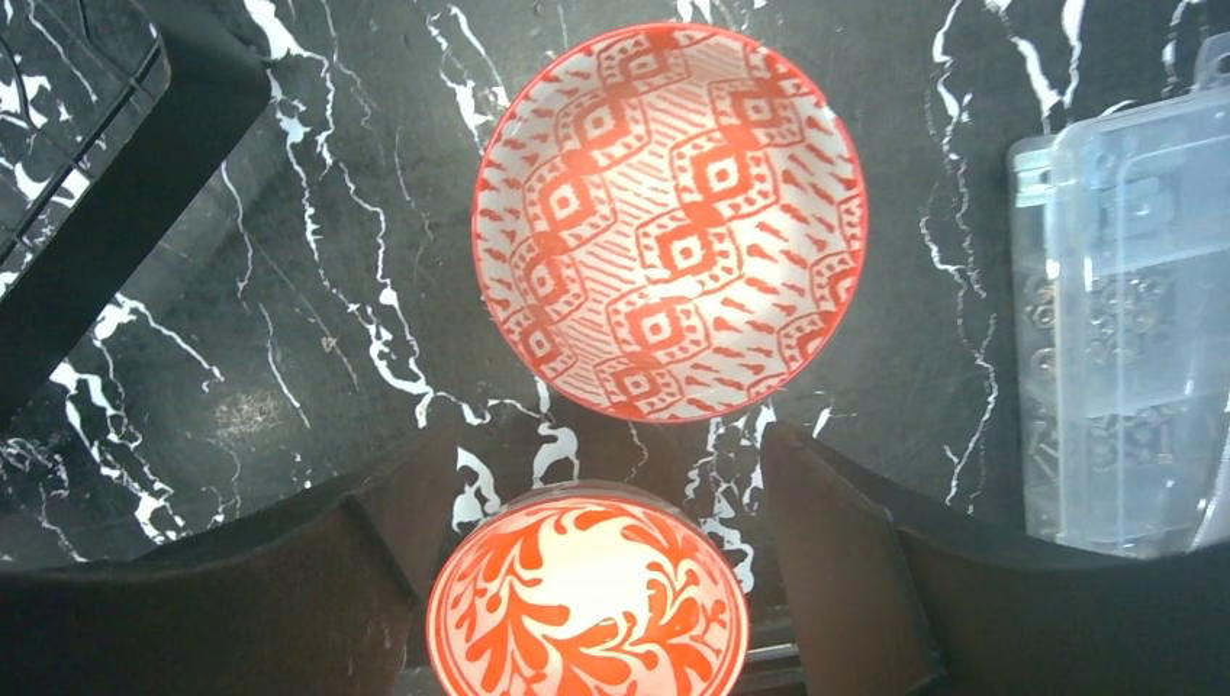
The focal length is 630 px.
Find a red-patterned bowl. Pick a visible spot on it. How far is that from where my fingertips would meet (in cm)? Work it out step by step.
Where the fingertips would meet: pixel (582, 429), depth ≈ 14.9 cm
Red-patterned bowl: pixel (672, 196), depth ≈ 22.8 cm
Forward = object depth - fingertip depth = 22.8 - 14.9 = 7.9 cm
Right of the fingertips ≈ 2.8 cm
Down from the fingertips ≈ -7.5 cm
Distance = sqrt(forward^2 + right^2 + down^2) = sqrt(7.9^2 + 2.8^2 + (-7.5)^2) = 11.2 cm
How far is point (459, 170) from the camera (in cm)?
23.5
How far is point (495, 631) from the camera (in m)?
0.25
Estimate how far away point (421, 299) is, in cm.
24.9
